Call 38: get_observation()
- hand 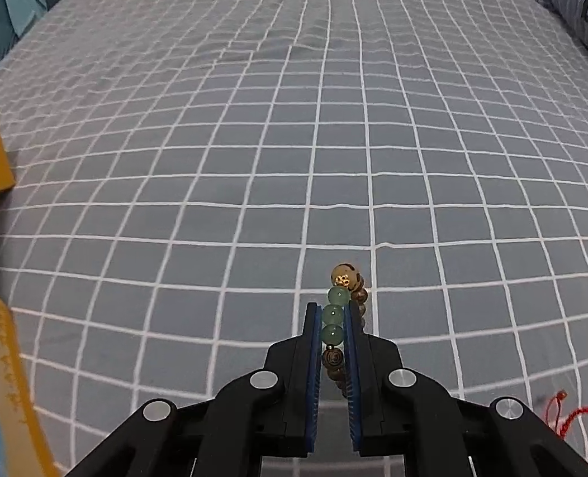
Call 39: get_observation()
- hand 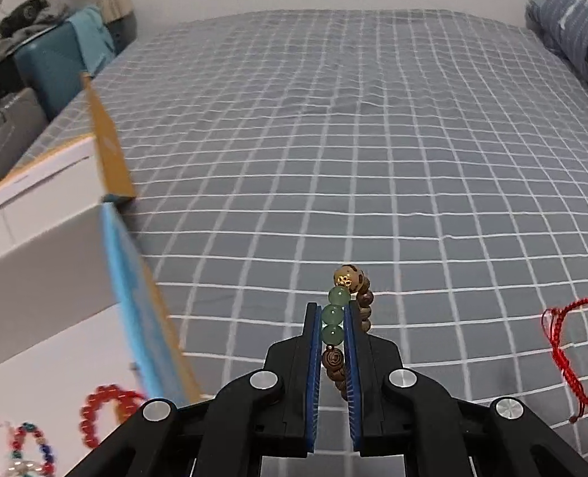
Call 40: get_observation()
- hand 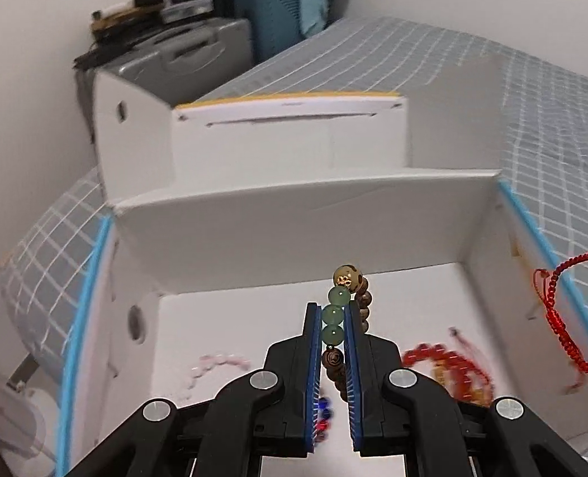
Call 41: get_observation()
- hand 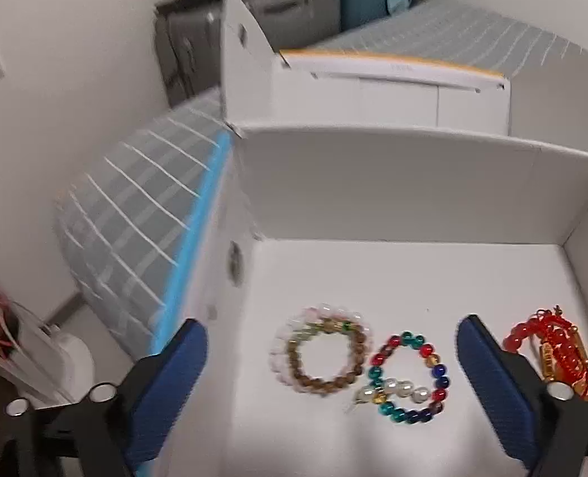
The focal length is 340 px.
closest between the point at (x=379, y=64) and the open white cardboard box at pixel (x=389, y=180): The open white cardboard box at pixel (x=389, y=180).
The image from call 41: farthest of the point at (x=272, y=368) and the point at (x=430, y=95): The point at (x=430, y=95).
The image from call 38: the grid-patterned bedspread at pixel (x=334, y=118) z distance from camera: 333 mm.
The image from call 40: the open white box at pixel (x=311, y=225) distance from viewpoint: 283 mm.
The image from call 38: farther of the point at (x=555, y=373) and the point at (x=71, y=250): The point at (x=71, y=250).
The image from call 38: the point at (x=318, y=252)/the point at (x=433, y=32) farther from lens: The point at (x=433, y=32).
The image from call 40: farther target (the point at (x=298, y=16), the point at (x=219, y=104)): The point at (x=298, y=16).
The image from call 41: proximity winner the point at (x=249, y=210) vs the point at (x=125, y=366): The point at (x=249, y=210).
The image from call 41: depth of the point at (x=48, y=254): 783 mm.
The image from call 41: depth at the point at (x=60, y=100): 626 mm.
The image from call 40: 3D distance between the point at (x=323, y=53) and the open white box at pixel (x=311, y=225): 760 mm.
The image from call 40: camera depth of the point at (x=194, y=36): 708 mm.
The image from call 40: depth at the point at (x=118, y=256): 249 mm.
